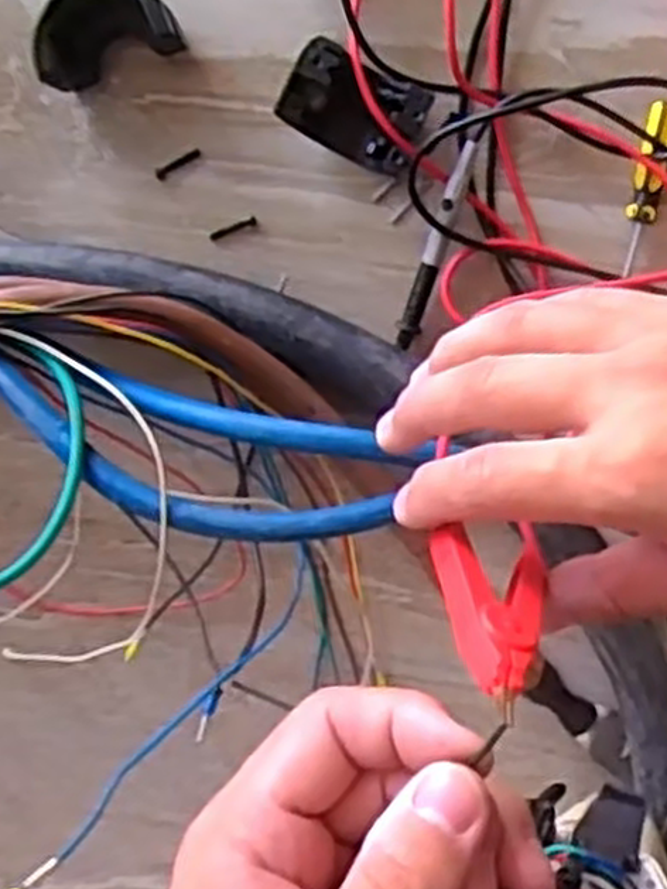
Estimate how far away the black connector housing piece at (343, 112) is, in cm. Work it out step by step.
Edges: (291, 69), (420, 140)
Real size: about 6.4 cm
Size in pixels = sqrt((420 - 291)^2 + (140 - 69)^2) = 147 px
Focal length: about 1050 px
Depth = focal length * real size / size in pixels = 1050 * 6.4 / 147 = 45.7 cm
